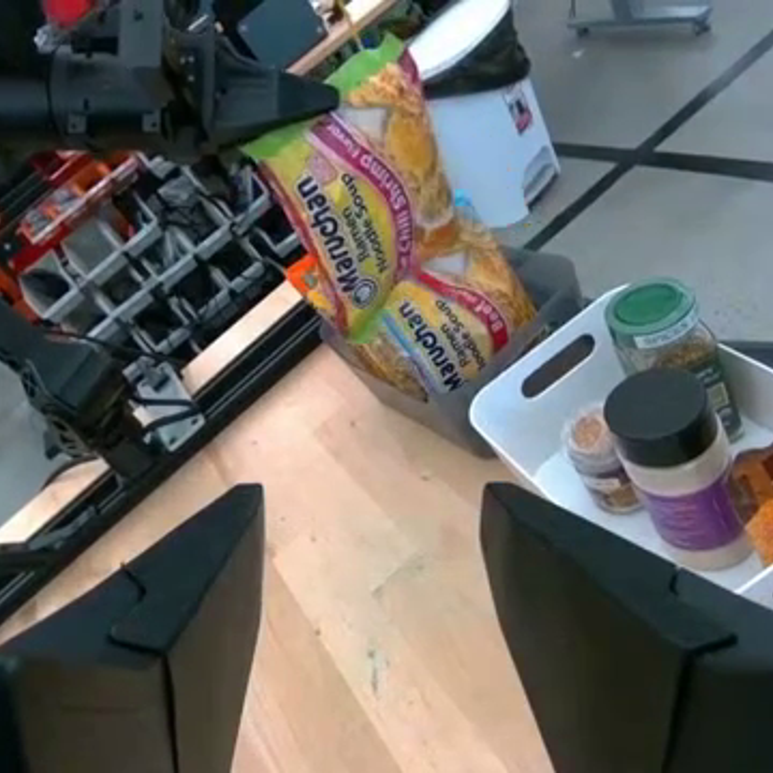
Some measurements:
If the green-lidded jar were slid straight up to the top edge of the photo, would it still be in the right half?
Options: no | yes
yes

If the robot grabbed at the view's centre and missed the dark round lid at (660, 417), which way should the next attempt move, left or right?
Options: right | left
right

